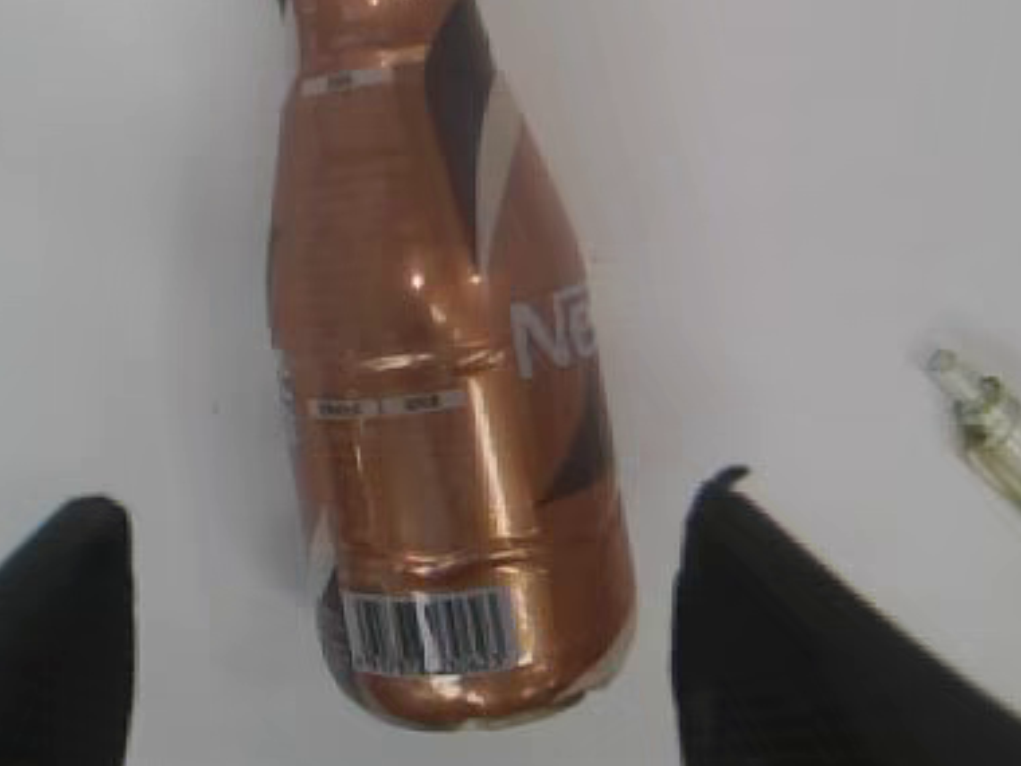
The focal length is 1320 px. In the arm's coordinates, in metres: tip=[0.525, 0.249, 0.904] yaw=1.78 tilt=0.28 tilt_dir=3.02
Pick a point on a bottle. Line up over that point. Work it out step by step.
Bottle: at (425, 270)
Spot straight below the gripper: (346, 378)
Offset right in the image ≈ 0.012 m
Offset up in the image ≈ 0.018 m
Image right, in the arm's axes = (cos(yaw), sin(yaw)) = (cos(1.78), sin(1.78)) = (-0.208, 0.978)
Image up, in the arm's axes = (-sin(yaw), cos(yaw)) = (-0.978, -0.208)
Move = offset right * image right + offset up * image up = 0.012 * (-0.208, 0.978) + 0.018 * (-0.978, -0.208) = (-0.020, 0.008) m
Goal = tip + move = (0.525, 0.249) + (-0.020, 0.008) = (0.505, 0.257) m
Distance to move = sqrt((-0.020)^2 + 0.008^2) = 0.022 m
Lined up before moving (within 0.02 m)? 0.022 >= 0.02, so no
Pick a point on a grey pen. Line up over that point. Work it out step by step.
Grey pen: at (1016, 458)
Spot straight below the gripper: (346, 378)
Offset right in the image ≈ 0.139 m
Offset up in the image ≈ -0.025 m
Image right, in the arm's axes = (cos(yaw), sin(yaw)) = (cos(1.78), sin(1.78)) = (-0.208, 0.978)
Image up, in the arm's axes = (-sin(yaw), cos(yaw)) = (-0.978, -0.208)
Move = offset right * image right + offset up * image up = 0.139 * (-0.208, 0.978) + (-0.025) * (-0.978, -0.208) = (-0.004, 0.141) m
Goal = tip + move = (0.525, 0.249) + (-0.004, 0.141) = (0.521, 0.390) m
Distance to move = sqrt((-0.004)^2 + 0.141^2) = 0.141 m
Lined up before moving (within 0.02 m)? 0.141 >= 0.02, so no
